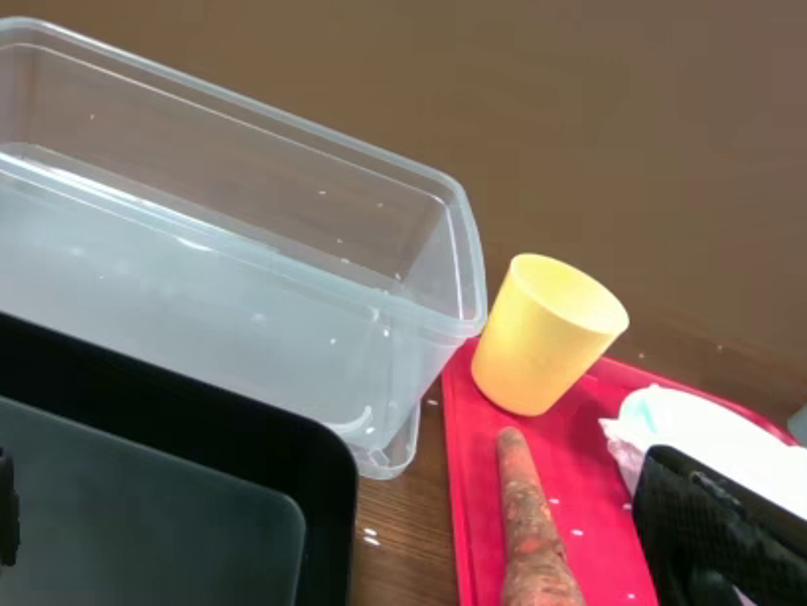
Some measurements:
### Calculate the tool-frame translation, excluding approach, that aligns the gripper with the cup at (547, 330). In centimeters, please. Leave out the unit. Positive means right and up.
[+12.5, -13.1]

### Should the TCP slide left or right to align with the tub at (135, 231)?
left

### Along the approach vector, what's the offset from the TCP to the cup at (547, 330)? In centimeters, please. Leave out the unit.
24.1

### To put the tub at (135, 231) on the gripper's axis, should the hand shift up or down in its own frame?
down

